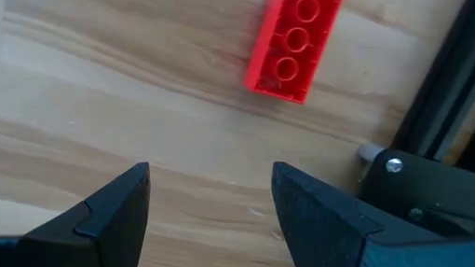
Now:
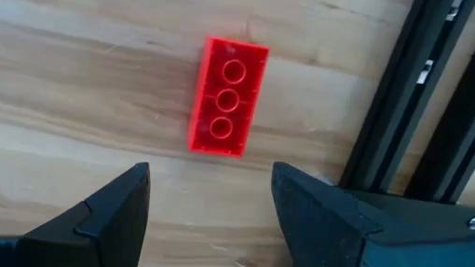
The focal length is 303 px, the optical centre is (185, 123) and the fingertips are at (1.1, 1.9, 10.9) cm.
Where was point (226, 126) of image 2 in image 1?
[292, 68]
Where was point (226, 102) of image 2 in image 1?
[294, 42]
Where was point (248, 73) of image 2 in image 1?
[321, 12]
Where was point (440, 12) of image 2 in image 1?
out of view
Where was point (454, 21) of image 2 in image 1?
out of view
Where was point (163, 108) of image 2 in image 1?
[222, 51]
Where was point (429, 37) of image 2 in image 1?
out of view
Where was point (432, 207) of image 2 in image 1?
out of view
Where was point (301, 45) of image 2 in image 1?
out of view
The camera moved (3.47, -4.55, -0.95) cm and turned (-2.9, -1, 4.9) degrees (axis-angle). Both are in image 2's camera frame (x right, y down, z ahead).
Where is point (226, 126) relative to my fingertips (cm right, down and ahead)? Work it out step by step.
Match in image 1: (292, 68)
Lens distortion: small
Corrected for the turn = (292, 68) rotated by (2.9, 1, -4.9) degrees = (293, 42)
Parallax in y = 42 - 126 = -84 px
Pixels from centre = 42 - 123 = -81 px
Depth = (focal length * move down - pixels from centre * move ahead) / parallax = (303 * (-4.55) - (-81) * (-0.95)) / (-84) = (-1378.65 - 76.95) / (-84) = -1455.6 / (-84) = 17.3 cm
Right of the camera = (x - centre x) * depth / focal length = (226 - 185) * 17.3 / 303 = 2.3 cm
Down from the camera = (y - centre y) * depth / focal length = (126 - 123) * 17.3 / 303 = 0.2 cm
From the fingertips = (right, down, depth) - fingertips = (2.3, 0.2, 17.3) - (1.1, 1.9, 10.9) = (1.2, -1.7, 6.4) cm
Would closing now pinch that exact spot? no
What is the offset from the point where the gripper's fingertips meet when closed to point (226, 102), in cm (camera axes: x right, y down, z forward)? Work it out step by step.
Match in image 1: (294, 42)
Lens distortion: small
Corrected for the turn = (294, 42) rotated by (2.9, 1, -4.9) degrees = (294, 15)
Parallax in y = 15 - 102 = -87 px
Pixels from centre = 15 - 123 = -108 px
Depth = (focal length * move down - pixels from centre * move ahead) / parallax = (303 * (-4.55) - (-108) * (-0.95)) / (-87) = (-1378.65 - 102.6) / (-87) = -1481.25 / (-87) = 17.0 cm
Right of the camera = (x - centre x) * depth / focal length = (226 - 185) * 17.0 / 303 = 2.3 cm
Down from the camera = (y - centre y) * depth / focal length = (102 - 123) * 17.0 / 303 = -1.2 cm
From the fingertips = (right, down, depth) - fingertips = (2.3, -1.2, 17.0) - (1.1, 1.9, 10.9) = (1.2, -3.1, 6.1) cm
Would closing now pinch that exact spot? no
